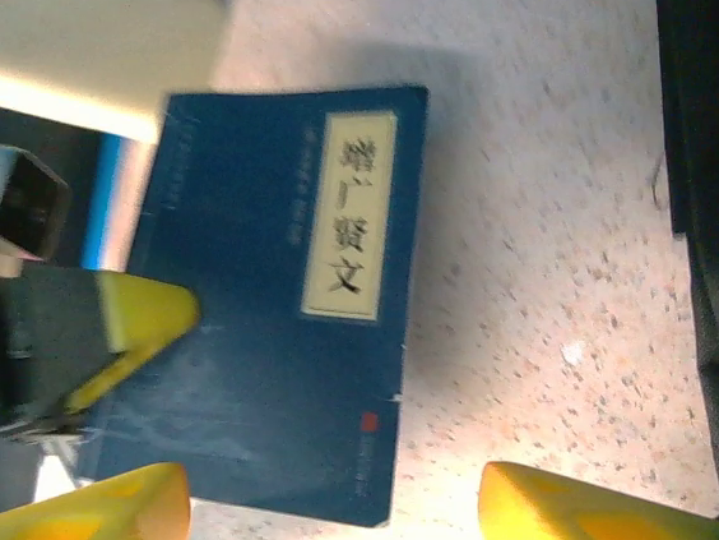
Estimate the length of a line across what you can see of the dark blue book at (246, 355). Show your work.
Physical span ~ 18.0 cm
Opposite edges: (232, 502), (272, 95)
Span in pixels = sqrt((272 - 232)**2 + (502 - 95)**2) = 409 px
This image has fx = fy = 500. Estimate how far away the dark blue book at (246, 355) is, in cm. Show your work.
Distance from the camera = focal length * physical span / span in pixels = 500 * 18.0 / 409 = 22.0 cm
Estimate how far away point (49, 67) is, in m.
0.315
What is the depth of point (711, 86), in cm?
14.1
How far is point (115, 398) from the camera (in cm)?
21.1
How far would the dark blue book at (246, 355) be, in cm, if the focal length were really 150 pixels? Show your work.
Distance from the camera = focal length * physical span / span in pixels = 150 * 18.0 / 409 = 6.6 cm
